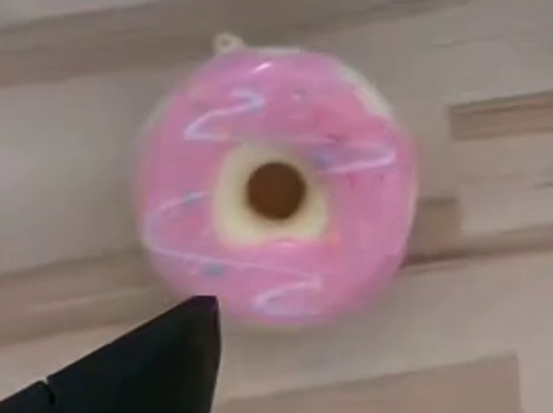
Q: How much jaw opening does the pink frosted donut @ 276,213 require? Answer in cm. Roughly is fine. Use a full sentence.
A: Edge to edge, the pink frosted donut @ 276,213 spans 8 centimeters.
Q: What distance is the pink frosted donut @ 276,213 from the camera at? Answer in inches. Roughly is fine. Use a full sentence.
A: The pink frosted donut @ 276,213 lies at roughly 8 inches from the camera.
